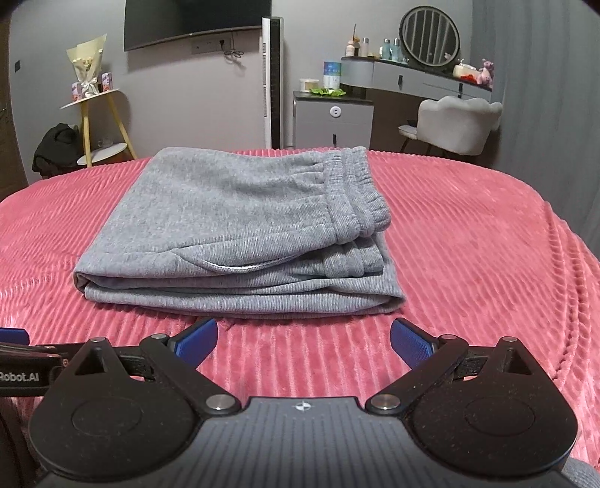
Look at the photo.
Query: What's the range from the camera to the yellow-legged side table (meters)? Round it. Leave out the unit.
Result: 1.15
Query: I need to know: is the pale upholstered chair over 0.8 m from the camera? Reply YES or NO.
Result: YES
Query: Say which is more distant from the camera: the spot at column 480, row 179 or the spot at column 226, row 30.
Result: spot at column 226, row 30
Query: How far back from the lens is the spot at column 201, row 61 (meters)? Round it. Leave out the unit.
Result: 1.37
